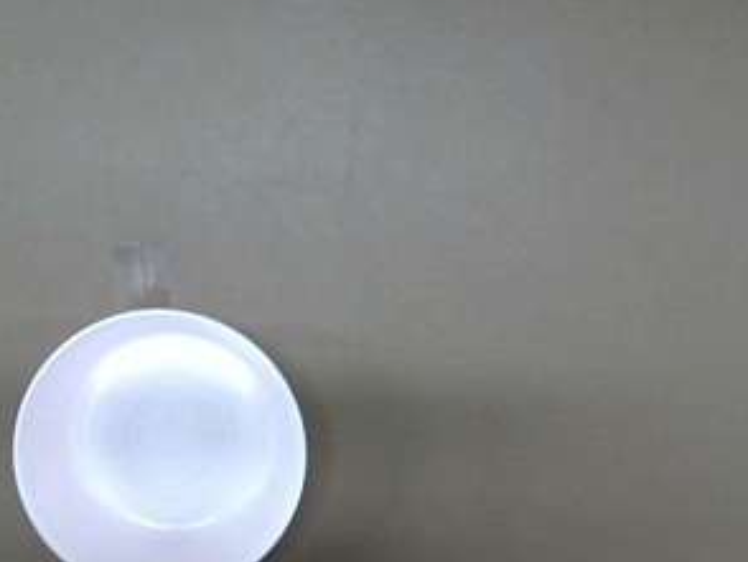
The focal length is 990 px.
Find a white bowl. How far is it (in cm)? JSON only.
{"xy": [159, 428], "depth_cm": 44.3}
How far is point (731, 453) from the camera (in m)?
0.453
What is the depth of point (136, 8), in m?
0.423
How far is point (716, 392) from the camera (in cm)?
45.0
